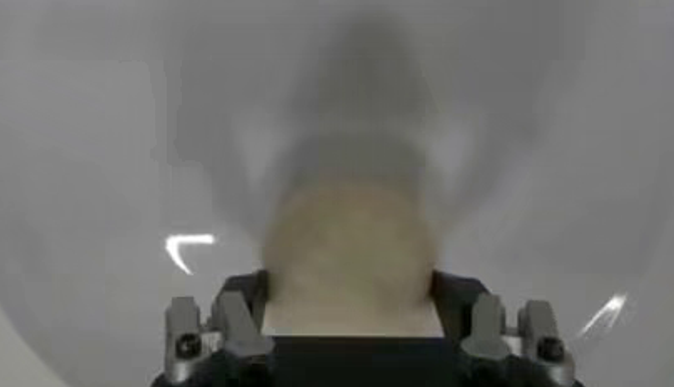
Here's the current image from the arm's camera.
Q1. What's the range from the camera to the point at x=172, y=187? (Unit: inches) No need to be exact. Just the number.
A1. 10

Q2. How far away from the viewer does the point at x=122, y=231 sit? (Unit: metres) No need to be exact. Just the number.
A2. 0.24

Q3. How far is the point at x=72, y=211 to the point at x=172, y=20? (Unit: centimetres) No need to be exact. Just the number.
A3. 9

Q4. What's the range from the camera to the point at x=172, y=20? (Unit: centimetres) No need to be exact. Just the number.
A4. 23

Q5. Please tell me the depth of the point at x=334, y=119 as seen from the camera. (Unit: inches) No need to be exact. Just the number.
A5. 10

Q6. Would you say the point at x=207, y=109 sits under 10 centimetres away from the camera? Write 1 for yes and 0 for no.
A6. 0

